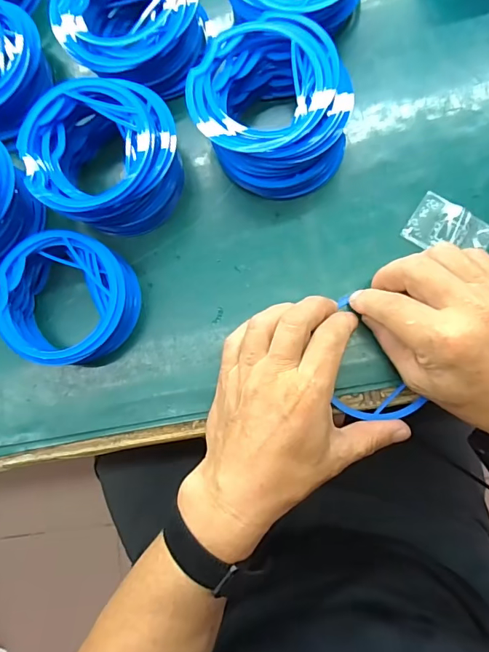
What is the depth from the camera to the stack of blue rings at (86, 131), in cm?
33.2
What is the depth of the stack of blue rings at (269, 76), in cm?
32.3
